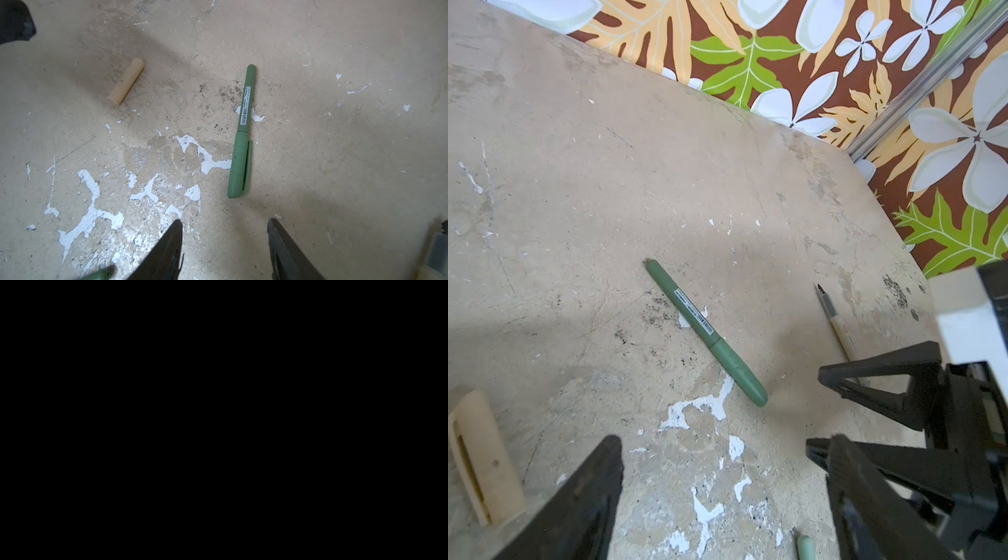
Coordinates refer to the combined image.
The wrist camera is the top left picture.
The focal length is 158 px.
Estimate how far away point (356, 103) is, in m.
0.167
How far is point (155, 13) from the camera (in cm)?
22.8
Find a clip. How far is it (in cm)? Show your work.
Pixel: (249, 161)
Opposite edges: (245, 190), (251, 140)
Span in pixels = √((251 − 245)² + (190 − 140)²) = 50 px
Actual span ≈ 4.6 cm
Depth = focal length × actual span ÷ span in pixels = 158 × 4.6 ÷ 50 = 14.5 cm
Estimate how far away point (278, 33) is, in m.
0.203
